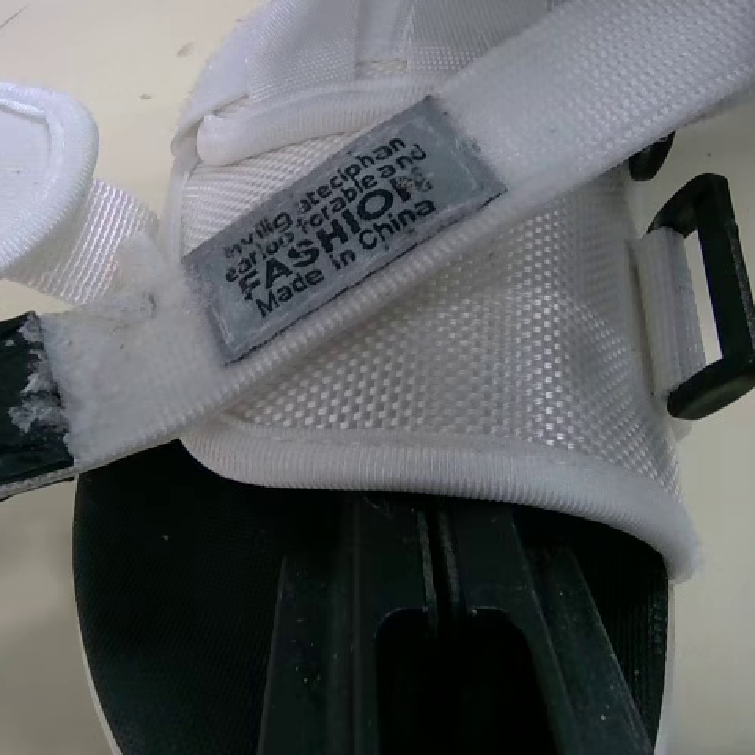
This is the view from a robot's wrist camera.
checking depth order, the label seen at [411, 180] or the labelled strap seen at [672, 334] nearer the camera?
the label

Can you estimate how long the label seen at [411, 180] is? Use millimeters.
37 mm

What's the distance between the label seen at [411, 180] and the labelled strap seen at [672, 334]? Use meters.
0.056 m

